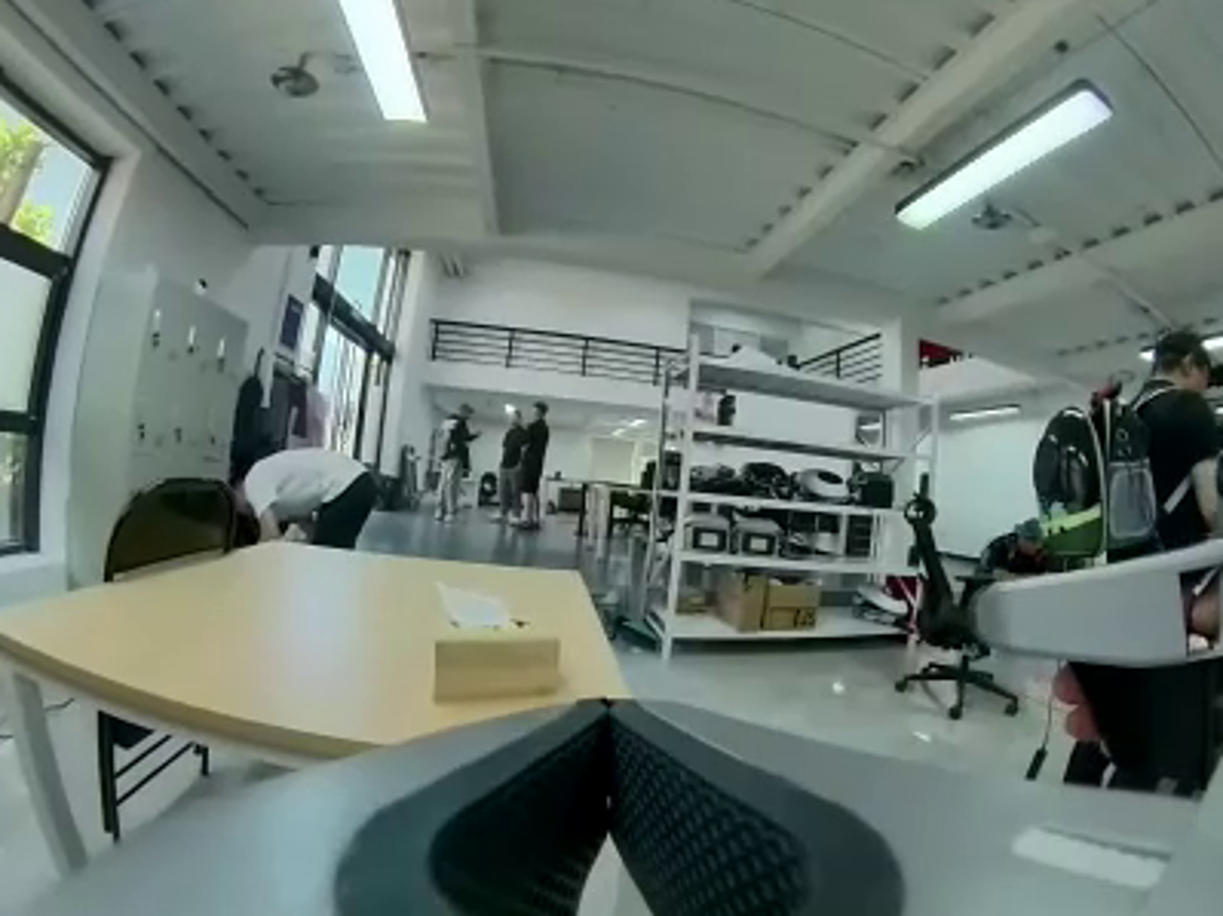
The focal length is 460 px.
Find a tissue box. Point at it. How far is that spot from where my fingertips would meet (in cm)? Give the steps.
Where the fingertips would meet: pixel (638, 695), depth: about 11.0 cm
Tissue box: pixel (479, 663), depth: about 53.9 cm
Ahead = object depth - fingertip depth = 53.9 - 11.0 = 42.9 cm
Right of the fingertips: about -16.5 cm
Down from the fingertips: about 17.0 cm
Straight-line distance = sqrt(ahead^2 + right^2 + down^2) = sqrt(42.9^2 + (-16.5)^2 + 17.0^2) = 49.0 cm
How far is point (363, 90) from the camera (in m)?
1.68
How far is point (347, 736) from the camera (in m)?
0.41
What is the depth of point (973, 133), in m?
1.55
